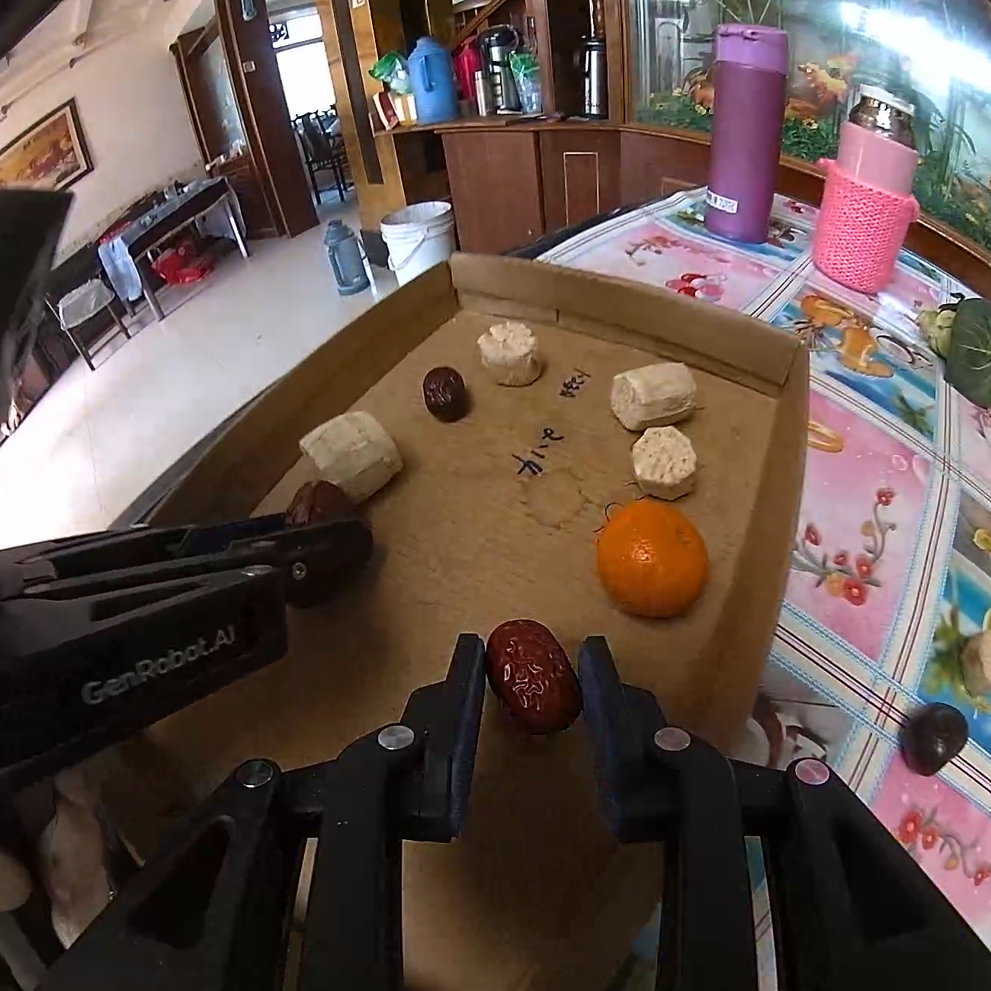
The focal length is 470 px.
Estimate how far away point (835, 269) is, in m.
0.286
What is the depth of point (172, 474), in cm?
20.8
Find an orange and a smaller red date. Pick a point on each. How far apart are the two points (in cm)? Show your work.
Orange: at (652, 559), depth ≈ 13.0 cm
Smaller red date: at (534, 675), depth ≈ 11.2 cm
Difference in the image plane ≈ 4.4 cm
Depth difference = 13.0 - 11.2 = 1.8 cm
Distance = sqrt(difference in the image plane^2 + depth difference^2) = sqrt(4.4^2 + 1.8^2) = 4.8 cm
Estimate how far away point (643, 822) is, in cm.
6.3
